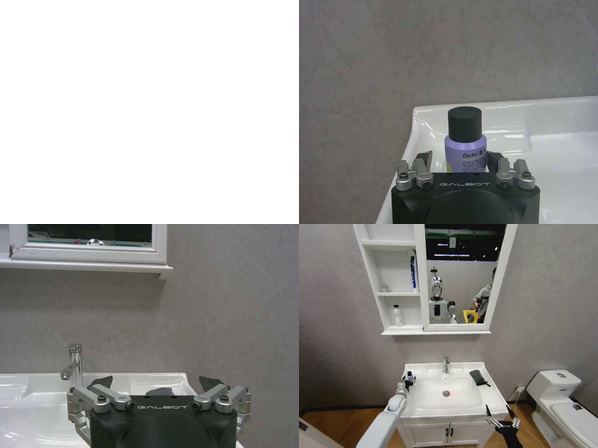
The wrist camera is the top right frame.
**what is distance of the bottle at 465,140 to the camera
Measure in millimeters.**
178

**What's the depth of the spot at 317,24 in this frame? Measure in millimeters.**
315

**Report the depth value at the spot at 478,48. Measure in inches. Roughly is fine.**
13

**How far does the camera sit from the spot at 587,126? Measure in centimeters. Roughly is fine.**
36

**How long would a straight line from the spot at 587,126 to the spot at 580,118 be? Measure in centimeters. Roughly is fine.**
2

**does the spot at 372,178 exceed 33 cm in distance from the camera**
yep

